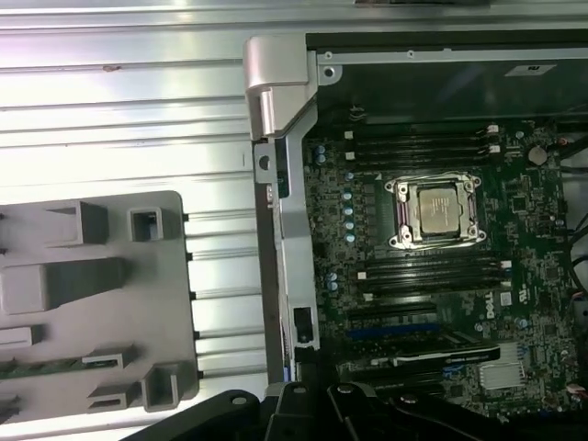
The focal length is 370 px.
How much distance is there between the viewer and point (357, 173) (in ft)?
1.195

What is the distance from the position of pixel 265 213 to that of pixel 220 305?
0.104m

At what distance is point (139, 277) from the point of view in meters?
0.356

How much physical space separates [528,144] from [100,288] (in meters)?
0.441

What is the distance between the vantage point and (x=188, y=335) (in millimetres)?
358

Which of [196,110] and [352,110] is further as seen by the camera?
[196,110]

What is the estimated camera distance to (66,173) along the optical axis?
361mm

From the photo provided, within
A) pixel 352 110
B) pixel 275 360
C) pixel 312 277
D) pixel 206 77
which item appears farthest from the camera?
pixel 206 77

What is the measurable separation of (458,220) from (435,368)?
14.8cm

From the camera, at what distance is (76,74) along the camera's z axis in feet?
1.202

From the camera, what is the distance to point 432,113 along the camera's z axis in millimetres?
349

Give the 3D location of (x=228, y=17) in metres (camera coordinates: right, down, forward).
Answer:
(-0.067, -0.219, 0.379)

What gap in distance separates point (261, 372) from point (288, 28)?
1.179 ft

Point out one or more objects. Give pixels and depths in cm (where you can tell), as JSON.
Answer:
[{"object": "long thin green ram stick", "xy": [55, 367], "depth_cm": 33.3}, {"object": "grey plastic fixture plate", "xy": [92, 303]}]

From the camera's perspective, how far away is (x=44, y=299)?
217 mm

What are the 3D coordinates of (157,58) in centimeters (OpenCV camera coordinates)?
(-13.9, -17.3, 37.3)

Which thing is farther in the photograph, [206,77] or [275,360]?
[206,77]

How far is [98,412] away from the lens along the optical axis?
32.7cm
